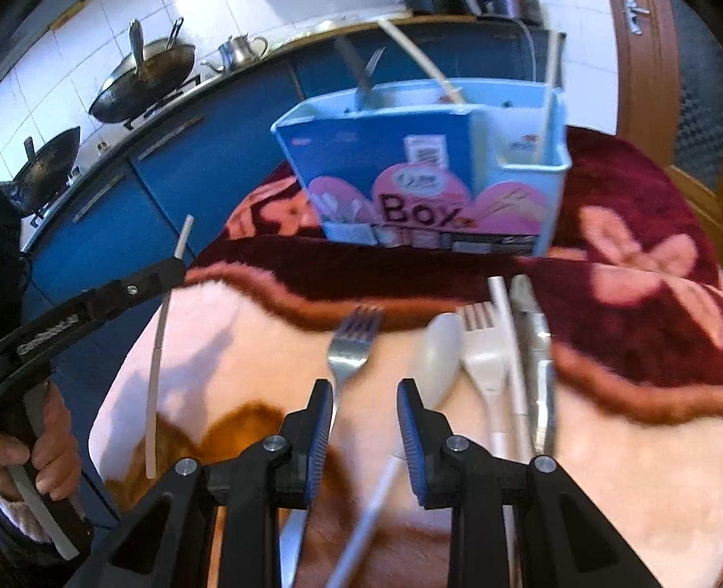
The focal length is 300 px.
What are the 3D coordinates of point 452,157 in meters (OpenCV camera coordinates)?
(0.048, -0.073, 0.141)

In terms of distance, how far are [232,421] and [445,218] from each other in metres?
0.187

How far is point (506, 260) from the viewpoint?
0.186m

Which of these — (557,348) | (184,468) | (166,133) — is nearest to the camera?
(184,468)

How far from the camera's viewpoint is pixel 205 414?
0.170 m

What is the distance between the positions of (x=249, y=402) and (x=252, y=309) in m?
0.077

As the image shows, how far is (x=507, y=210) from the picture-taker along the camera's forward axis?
6.38 inches

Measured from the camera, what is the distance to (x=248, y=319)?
0.707 ft

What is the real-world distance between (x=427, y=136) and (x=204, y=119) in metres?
0.536

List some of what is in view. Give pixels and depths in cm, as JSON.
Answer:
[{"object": "steel fork", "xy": [355, 344], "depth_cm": 16.2}]

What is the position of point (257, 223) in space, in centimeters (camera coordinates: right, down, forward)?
(-12.5, -8.6, 33.7)

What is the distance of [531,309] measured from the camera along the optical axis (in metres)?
0.153

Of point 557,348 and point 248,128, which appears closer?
point 557,348

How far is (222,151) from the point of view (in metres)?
0.512

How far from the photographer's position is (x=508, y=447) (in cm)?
11.2

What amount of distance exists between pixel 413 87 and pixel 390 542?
0.267 metres

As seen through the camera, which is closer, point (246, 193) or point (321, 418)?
point (321, 418)

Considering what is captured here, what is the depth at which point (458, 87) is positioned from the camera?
6.26 inches
